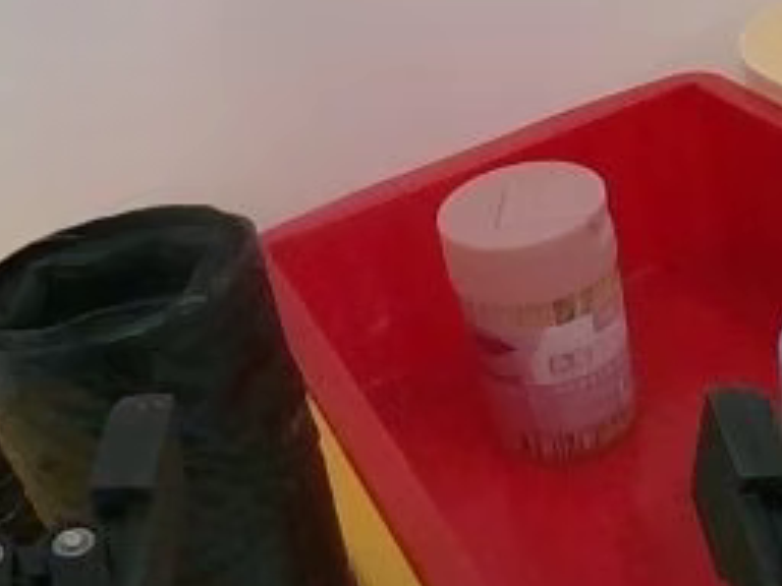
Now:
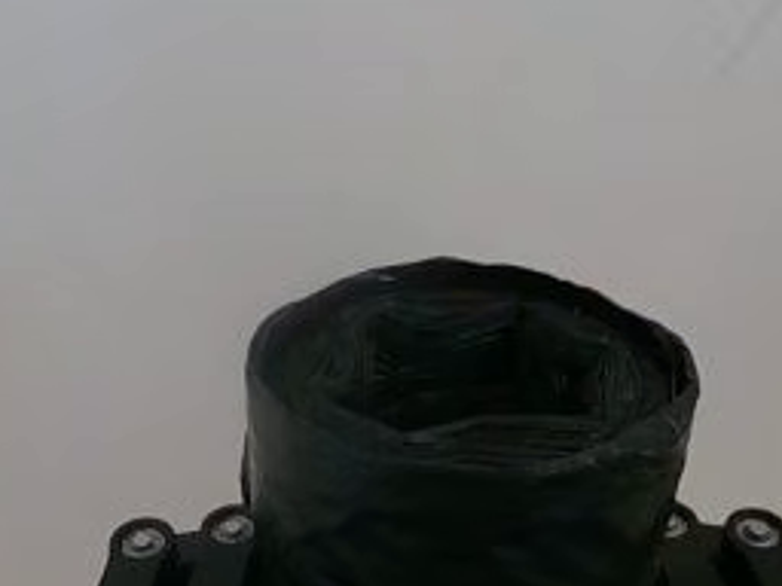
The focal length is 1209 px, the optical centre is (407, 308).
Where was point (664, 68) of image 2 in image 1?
out of view
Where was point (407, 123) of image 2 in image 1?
out of view
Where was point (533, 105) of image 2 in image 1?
out of view
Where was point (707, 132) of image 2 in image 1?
out of view
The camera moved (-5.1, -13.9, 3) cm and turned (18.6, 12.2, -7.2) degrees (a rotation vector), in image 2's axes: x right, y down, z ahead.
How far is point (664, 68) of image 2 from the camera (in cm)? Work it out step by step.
Same point in image 1: out of view, so can't triangulate
Depth: about 41.8 cm
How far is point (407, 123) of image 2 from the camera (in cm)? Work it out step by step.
Same point in image 1: out of view, so can't triangulate
Depth: about 38.0 cm
